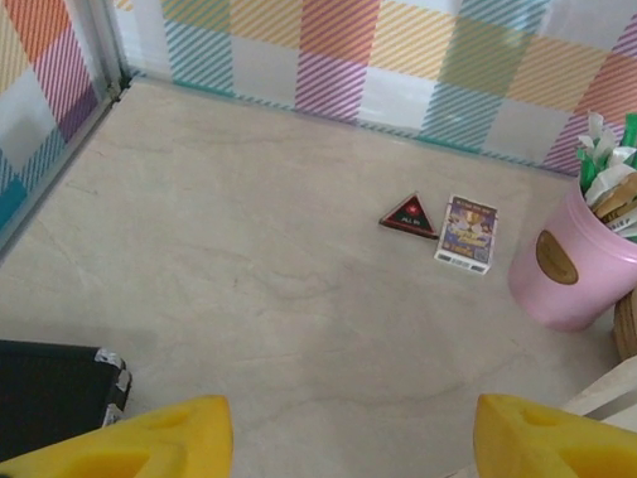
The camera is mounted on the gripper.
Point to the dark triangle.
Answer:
<408, 215>
